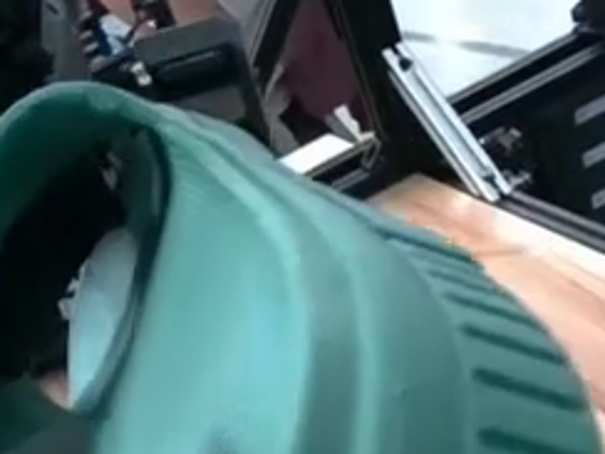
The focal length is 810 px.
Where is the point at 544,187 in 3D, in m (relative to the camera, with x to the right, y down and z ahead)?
(0.221, -0.034, 0.798)

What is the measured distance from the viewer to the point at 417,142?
731 mm

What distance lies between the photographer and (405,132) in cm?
72.7

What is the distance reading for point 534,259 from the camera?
1.873 ft

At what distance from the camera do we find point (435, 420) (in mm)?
67

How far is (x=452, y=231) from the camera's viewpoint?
63.8 cm

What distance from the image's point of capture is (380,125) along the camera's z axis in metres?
0.728

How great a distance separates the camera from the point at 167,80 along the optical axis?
0.255 metres

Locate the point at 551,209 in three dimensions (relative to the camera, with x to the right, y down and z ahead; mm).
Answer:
(177, -10, 619)

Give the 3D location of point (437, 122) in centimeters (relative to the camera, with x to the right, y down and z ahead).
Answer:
(10.5, -8.2, 68.5)

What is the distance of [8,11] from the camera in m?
0.252

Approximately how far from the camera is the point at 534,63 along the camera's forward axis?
2.730 ft
